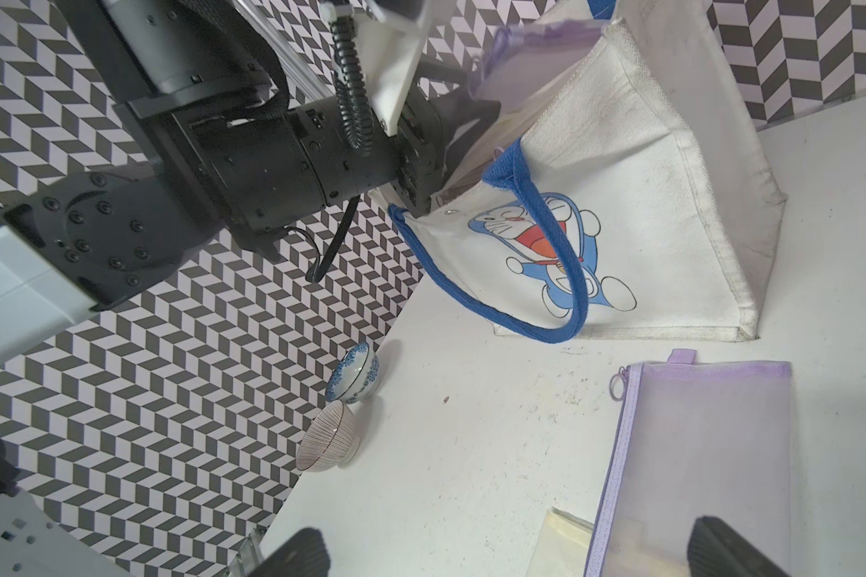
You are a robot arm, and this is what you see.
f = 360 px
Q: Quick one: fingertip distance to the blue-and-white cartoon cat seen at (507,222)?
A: ~25.5 cm
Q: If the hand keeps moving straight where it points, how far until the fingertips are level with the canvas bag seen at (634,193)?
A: ~19.9 cm
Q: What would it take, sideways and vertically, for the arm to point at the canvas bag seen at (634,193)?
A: 9.4 cm right / 5.9 cm up
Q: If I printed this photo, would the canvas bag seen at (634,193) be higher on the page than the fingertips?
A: yes
